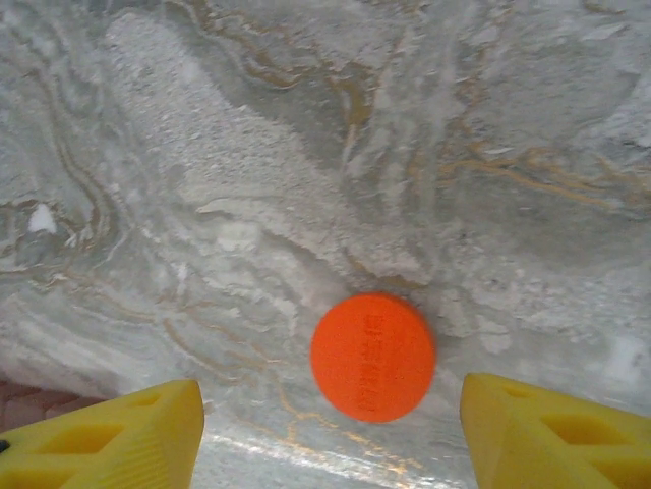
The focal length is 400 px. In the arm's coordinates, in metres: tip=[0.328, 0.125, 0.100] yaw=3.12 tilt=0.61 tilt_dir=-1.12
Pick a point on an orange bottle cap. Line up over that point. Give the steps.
Orange bottle cap: pixel (373, 345)
Spot straight below the gripper: (382, 348)
Offset right in the picture ≈ -0.004 m
Offset up in the picture ≈ 0.001 m
Picture right, in the arm's axes = (cos(yaw), sin(yaw)) = (cos(3.12), sin(3.12)) = (-1.000, 0.022)
Picture up, in the arm's axes = (-sin(yaw), cos(yaw)) = (-0.022, -1.000)
Move = offset right * picture right + offset up * picture up = -0.004 * (-1.000, 0.022) + 0.001 * (-0.022, -1.000) = (0.004, -0.001) m
Target = tip + move = (0.328, 0.125) + (0.004, -0.001) = (0.332, 0.124) m
Length of the move = sqrt(0.004^2 + (-0.001)^2) = 0.004 m
Lined up before moving (within 0.02 m)? 0.004 < 0.02, so yes
